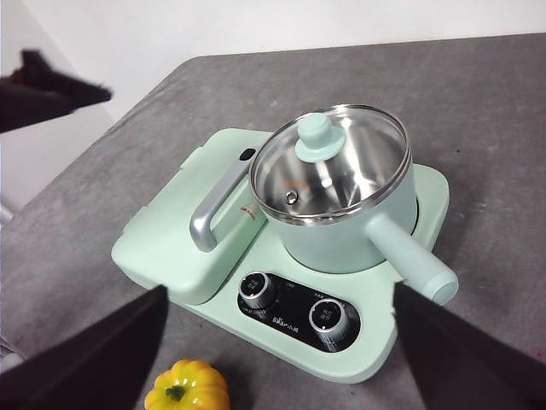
1. Say how far the lid located at <336, 160> is from the small mint-green cylindrical steamer pot located at <355, 155>.
a: 1.6 inches b: 0.8 inches
b: 0.8 inches
2. Before I go further, how long is the lid located at <336, 160>?
a: 3.1 inches b: 11.4 inches c: 5.9 inches
c: 5.9 inches
3. width of the lid located at <336, 160>?
a: 3.9 inches b: 1.9 inches c: 2.7 inches d: 1.3 inches
a: 3.9 inches
